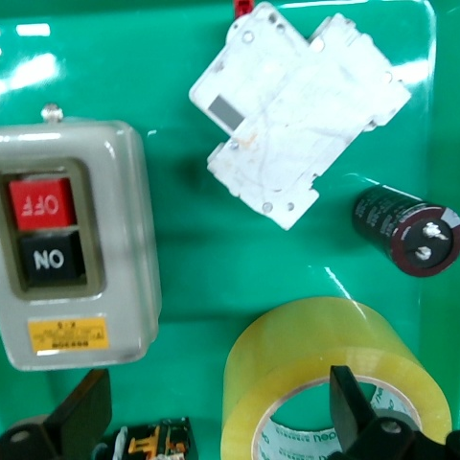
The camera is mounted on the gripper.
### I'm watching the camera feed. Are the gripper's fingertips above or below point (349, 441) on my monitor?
The gripper's fingertips appear above point (349, 441) in the photo.

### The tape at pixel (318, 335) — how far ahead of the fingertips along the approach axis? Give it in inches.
Approximately 0.4 inches.

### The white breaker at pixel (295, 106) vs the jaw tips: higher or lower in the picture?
The white breaker at pixel (295, 106) is higher in the picture.

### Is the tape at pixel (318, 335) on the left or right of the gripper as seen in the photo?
The answer is right.

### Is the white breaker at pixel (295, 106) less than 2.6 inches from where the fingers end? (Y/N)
N.

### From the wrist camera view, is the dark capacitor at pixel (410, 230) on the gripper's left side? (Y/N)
N.

